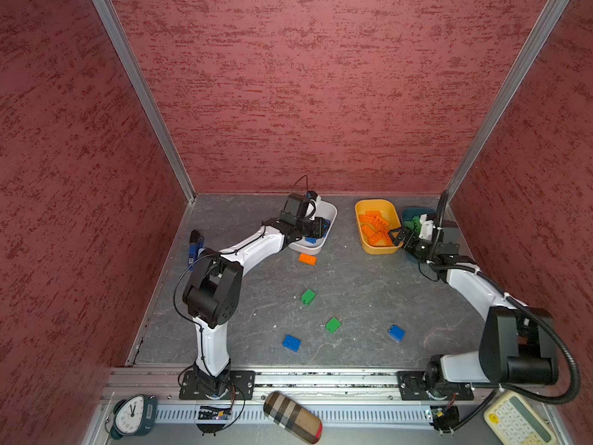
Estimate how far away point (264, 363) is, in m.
0.796
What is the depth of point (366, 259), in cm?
103.0
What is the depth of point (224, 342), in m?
0.622
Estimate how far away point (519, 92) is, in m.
0.867
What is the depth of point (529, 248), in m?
0.820
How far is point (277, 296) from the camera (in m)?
0.929
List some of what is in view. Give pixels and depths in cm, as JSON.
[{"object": "orange lego near bin", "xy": [377, 214], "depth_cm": 115.2}, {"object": "blue lego", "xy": [396, 332], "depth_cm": 85.6}, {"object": "green lego large", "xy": [308, 296], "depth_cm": 90.4}, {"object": "green lego lowest", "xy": [334, 324], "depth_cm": 85.9}, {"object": "orange lego loose", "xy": [376, 221], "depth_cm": 112.0}, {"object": "blue lego", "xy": [292, 342], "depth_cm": 81.3}]
